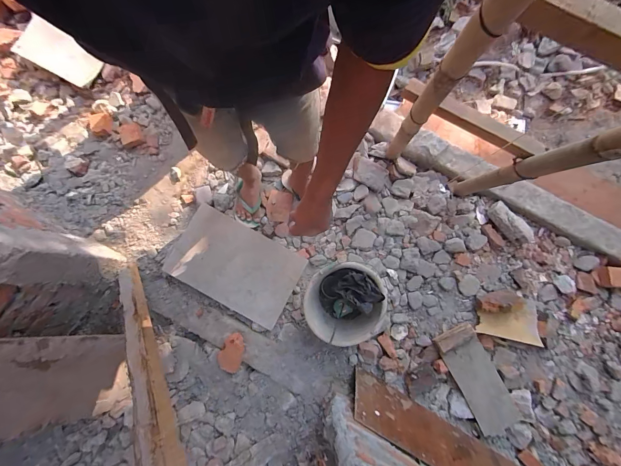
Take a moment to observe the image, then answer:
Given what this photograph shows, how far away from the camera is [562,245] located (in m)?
1.238

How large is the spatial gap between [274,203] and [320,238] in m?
0.243

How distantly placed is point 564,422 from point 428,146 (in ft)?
3.715

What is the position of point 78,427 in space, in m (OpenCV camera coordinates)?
(-0.827, 0.692, 1.081)

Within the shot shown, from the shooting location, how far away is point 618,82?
158.0 centimetres

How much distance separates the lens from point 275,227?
1.238 meters

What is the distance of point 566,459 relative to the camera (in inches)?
41.86

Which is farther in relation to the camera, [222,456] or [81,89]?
[81,89]

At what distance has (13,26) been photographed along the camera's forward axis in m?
1.238

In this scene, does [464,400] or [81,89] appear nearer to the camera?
[464,400]

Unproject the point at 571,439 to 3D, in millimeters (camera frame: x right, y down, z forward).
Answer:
(924, 730, 1071)

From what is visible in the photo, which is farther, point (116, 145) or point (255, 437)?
point (116, 145)

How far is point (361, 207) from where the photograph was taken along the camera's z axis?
4.151 ft

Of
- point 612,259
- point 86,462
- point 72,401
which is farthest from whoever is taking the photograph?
point 612,259

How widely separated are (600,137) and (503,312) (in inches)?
29.65

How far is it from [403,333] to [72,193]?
1422mm

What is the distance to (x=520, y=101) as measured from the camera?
163.2 cm

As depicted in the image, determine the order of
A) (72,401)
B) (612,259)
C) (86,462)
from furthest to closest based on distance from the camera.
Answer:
1. (612,259)
2. (86,462)
3. (72,401)

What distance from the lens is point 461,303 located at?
3.887 ft

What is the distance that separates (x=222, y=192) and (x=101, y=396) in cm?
83.5

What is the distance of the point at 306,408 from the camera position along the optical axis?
1.078 metres

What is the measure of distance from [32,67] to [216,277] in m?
1.198

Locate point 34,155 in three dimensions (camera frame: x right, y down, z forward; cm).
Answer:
(-111.9, -31.4, 122.8)
